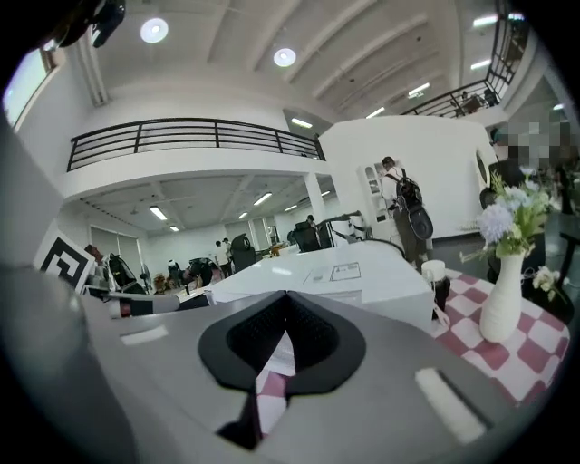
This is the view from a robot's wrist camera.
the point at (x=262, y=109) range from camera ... 2.98 m
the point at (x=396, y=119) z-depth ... 2.05 m
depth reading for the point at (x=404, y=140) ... 2.00 m
